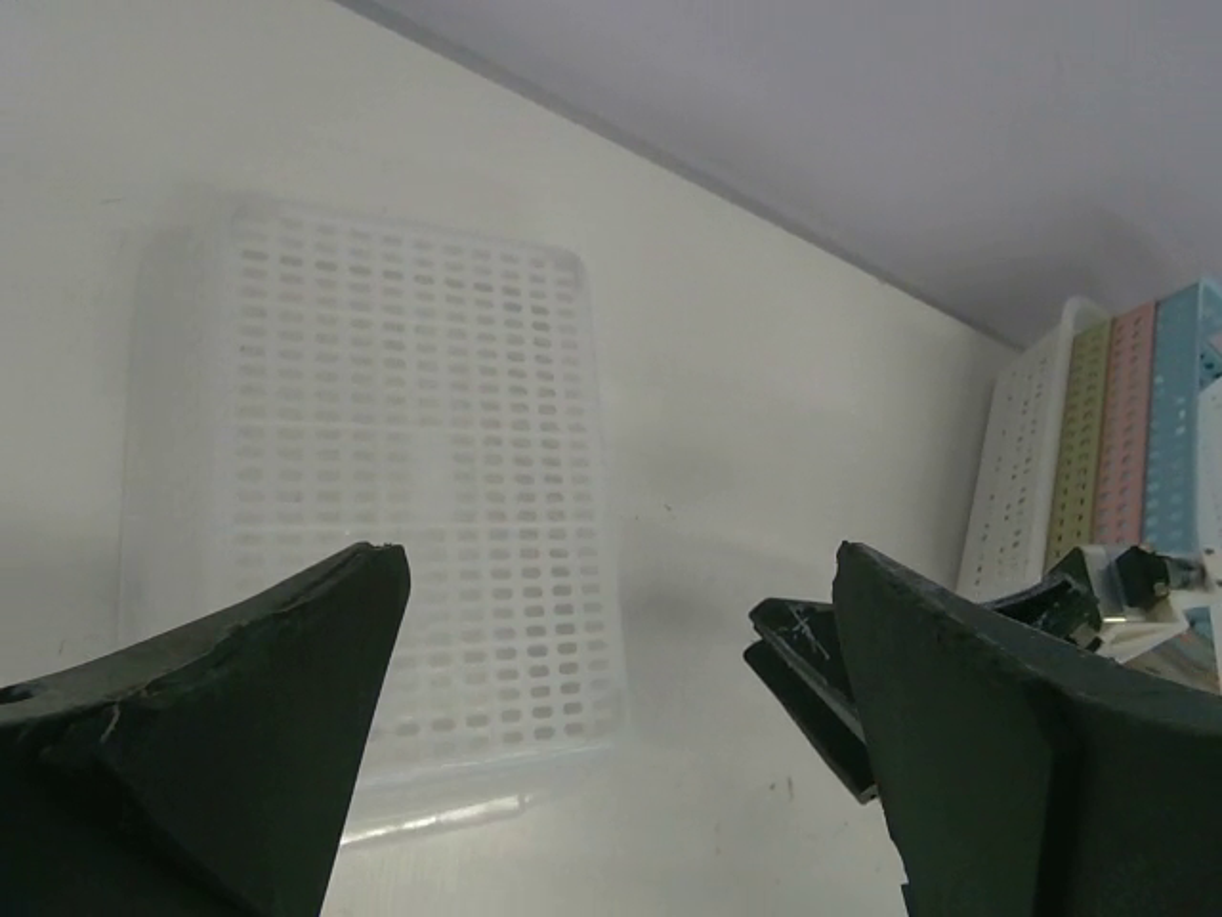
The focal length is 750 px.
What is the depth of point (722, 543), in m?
0.556
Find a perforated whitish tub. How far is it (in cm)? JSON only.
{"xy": [350, 381], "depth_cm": 45.5}
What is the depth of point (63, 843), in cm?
6.3
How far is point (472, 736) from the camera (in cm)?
43.2
